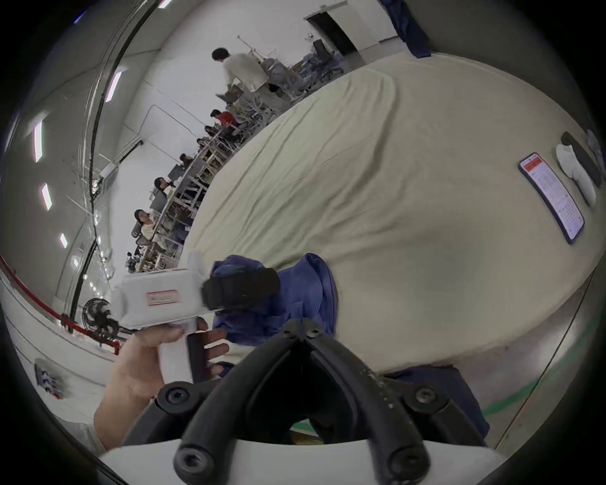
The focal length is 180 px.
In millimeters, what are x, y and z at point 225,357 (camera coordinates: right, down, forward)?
(-188, 276, 347)

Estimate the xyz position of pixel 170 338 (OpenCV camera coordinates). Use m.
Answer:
(-0.165, 0.119, 0.162)

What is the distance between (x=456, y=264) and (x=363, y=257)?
13.8 cm

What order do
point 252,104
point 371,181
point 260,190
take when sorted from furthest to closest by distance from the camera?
point 252,104, point 260,190, point 371,181

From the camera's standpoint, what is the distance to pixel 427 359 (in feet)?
0.485

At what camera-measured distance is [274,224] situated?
0.459 m

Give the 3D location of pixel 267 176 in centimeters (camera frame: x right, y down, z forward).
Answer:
(-13.4, -25.2, 63.8)

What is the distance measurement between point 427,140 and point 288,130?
0.676 meters

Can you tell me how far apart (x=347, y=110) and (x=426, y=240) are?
0.572m

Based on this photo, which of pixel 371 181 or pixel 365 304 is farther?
pixel 371 181

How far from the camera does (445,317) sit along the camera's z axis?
157 millimetres

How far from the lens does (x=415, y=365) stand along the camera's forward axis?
6.01 inches

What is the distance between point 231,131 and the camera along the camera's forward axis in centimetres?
400.6

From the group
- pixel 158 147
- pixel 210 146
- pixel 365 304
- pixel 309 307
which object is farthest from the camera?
pixel 158 147

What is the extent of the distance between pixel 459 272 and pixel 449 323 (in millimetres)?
64

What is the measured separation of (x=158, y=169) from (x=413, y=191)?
428.37 inches

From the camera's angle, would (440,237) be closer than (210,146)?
Yes

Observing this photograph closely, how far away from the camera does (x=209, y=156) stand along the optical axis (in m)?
4.653

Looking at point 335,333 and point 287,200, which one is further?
point 287,200

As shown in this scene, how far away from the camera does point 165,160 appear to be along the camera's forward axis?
658.4 centimetres

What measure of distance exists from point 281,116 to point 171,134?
27.004 feet

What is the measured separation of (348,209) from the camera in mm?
325

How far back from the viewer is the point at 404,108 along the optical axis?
1.143 ft
